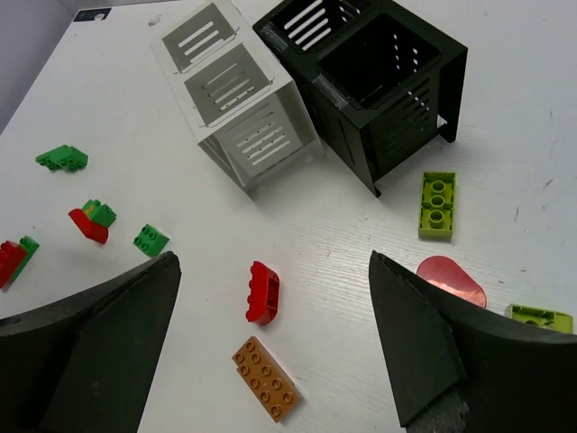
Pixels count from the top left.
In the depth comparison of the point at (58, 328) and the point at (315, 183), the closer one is the point at (58, 328).
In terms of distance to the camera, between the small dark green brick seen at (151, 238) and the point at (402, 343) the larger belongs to the small dark green brick seen at (151, 238).
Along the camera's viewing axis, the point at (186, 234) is 460 mm out.
